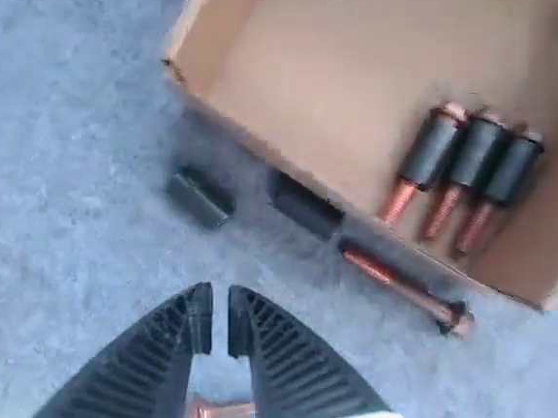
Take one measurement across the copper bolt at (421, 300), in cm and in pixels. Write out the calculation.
Physical size ≈ 6.7 cm
Endpoints: (360, 269), (472, 327)
Size in pixels = √((472 - 360)² + (327 - 269)²) = 126 px
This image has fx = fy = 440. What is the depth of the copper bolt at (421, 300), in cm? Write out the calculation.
Depth = focal length × physical size / size in pixels = 440 × 6.7 / 126 = 23.4 cm
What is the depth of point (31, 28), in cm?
24.8
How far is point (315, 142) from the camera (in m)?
0.243
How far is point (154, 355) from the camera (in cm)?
9.4
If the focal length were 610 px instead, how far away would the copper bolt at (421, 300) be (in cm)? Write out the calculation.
Depth = focal length × physical size / size in pixels = 610 × 6.7 / 126 = 32.4 cm
